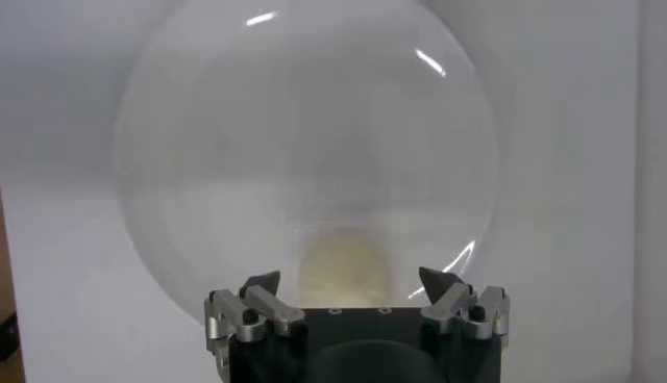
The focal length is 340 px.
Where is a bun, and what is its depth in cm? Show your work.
Location: (345, 269)
Opposite edges: (299, 269), (390, 269)
Span in pixels = 390 - 299 = 91 px
Physical span: about 8.3 cm
Depth = focal length * physical span / span in pixels = 340 * 8.3 / 91 = 31.0 cm
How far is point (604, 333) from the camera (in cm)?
37.4
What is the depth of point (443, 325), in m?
0.148
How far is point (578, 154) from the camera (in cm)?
34.8
